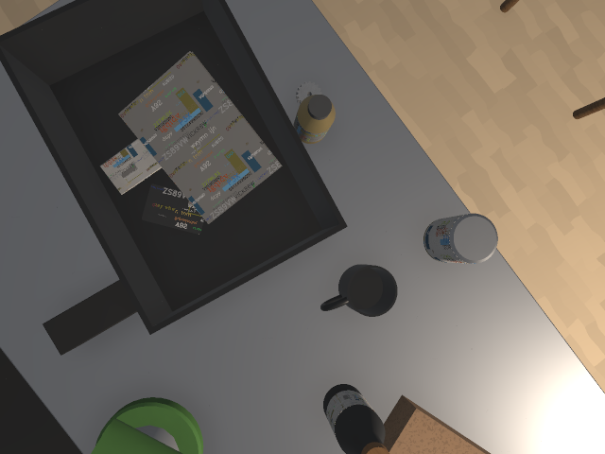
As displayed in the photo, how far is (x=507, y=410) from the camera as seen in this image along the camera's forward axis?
0.863 metres

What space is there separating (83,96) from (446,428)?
68.9cm

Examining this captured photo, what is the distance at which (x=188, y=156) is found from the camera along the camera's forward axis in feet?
2.335

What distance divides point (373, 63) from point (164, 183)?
3.230 feet

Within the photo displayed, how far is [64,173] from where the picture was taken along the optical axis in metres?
0.656

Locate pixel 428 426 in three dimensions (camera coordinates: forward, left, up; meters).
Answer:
(0.848, -0.187, -0.295)

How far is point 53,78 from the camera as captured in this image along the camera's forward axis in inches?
31.71

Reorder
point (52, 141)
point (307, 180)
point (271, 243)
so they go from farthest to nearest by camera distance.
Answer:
point (271, 243) > point (307, 180) > point (52, 141)

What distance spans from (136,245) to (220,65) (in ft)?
0.947

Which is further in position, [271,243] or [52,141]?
[271,243]

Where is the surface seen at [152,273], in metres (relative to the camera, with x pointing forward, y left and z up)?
(0.823, 0.214, -0.067)

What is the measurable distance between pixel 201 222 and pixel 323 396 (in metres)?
0.310

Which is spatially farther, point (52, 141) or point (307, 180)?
point (307, 180)

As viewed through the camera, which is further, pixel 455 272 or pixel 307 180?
pixel 455 272

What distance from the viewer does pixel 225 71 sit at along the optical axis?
33.27 inches

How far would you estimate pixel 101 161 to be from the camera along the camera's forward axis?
82.3 centimetres

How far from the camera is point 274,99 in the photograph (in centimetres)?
68.1

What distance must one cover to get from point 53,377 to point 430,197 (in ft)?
1.978

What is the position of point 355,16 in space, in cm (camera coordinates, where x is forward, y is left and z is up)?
(163.5, -15.3, 60.0)

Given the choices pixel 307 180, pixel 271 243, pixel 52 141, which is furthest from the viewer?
pixel 271 243

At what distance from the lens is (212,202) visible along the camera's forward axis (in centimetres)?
72.1

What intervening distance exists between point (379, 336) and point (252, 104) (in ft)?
1.281

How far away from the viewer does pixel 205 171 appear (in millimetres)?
714
